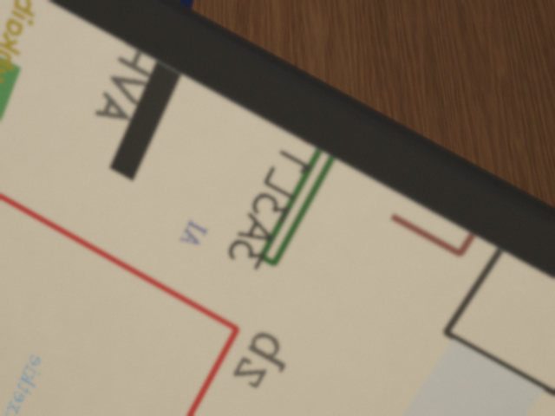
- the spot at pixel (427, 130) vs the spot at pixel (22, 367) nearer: spot at pixel (22, 367)
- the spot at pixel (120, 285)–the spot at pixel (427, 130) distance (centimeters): 26
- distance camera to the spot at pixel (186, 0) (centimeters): 28
